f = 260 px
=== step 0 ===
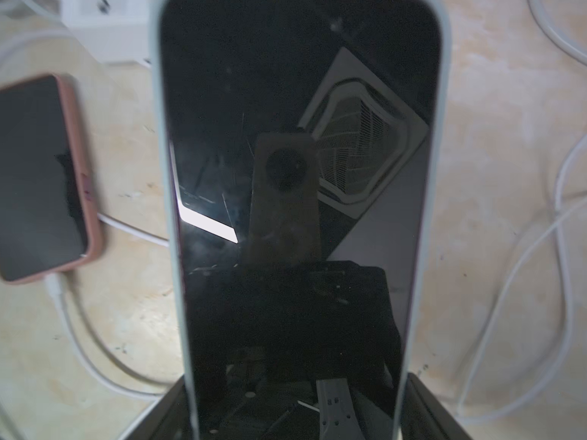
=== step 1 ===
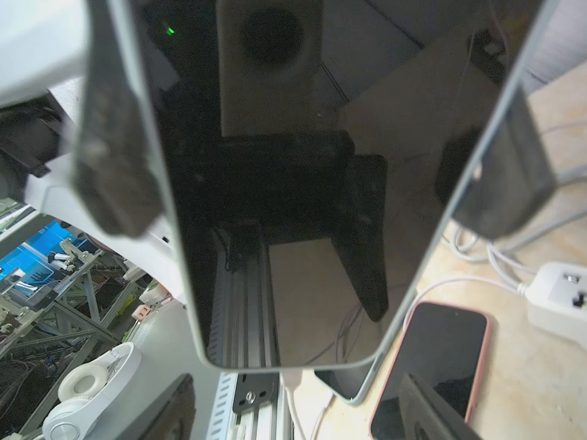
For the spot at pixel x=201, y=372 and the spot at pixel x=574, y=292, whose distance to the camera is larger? The spot at pixel x=201, y=372
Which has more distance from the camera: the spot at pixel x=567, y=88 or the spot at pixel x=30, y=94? The spot at pixel x=567, y=88
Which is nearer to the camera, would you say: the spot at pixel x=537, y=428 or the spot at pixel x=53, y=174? The spot at pixel x=537, y=428
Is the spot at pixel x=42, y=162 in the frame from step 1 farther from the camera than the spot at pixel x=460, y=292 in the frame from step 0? Yep
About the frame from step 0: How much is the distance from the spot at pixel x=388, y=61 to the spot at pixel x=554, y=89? 23.4 cm
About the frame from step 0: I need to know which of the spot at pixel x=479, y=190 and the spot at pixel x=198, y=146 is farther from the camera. The spot at pixel x=479, y=190
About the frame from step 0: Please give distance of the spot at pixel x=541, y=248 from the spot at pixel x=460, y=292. 6.7 cm
